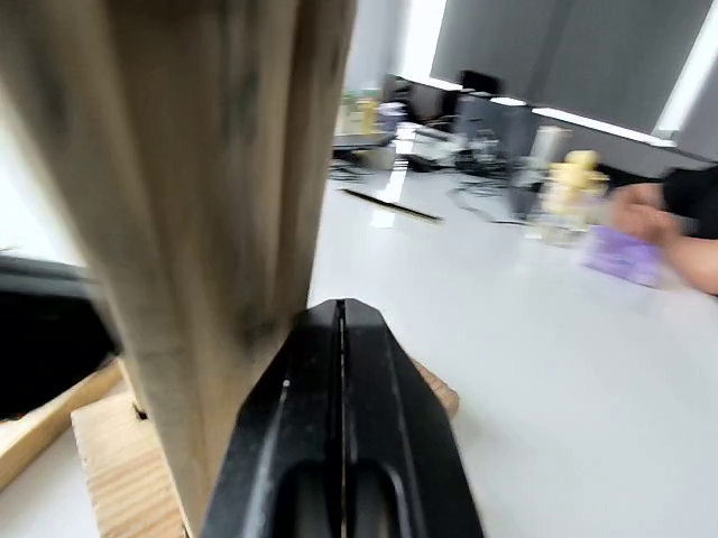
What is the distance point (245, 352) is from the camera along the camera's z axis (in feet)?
0.289

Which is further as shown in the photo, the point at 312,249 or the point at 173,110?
the point at 312,249

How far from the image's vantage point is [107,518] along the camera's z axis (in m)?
0.169

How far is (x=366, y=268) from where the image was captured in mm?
481

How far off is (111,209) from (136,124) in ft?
0.046

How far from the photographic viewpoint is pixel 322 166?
3.05 inches

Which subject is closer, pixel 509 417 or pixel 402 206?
pixel 509 417

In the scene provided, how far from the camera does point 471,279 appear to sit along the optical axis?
0.519m

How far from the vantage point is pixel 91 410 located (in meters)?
0.213

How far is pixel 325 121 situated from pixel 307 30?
16mm

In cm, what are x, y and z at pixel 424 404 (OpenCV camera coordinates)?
(1.5, 2.3, 6.6)

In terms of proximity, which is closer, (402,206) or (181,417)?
(181,417)

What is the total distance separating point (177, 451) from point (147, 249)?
2.42 inches

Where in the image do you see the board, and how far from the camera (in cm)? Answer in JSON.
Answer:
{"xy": [107, 471], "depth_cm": 18.6}

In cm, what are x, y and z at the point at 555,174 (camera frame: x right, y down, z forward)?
(41.2, -22.7, 68.1)

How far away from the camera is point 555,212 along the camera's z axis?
2.298ft

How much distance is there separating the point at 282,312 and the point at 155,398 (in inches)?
1.40

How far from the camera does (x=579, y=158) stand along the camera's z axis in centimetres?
65.7
